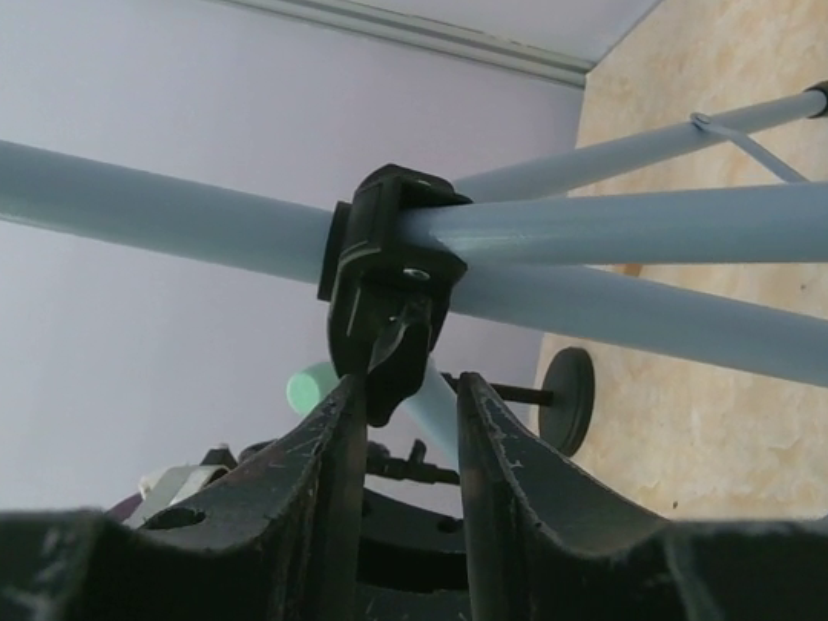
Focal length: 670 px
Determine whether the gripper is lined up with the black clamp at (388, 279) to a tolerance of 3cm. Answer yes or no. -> Yes
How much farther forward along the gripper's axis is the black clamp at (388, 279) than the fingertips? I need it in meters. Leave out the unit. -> 0.019
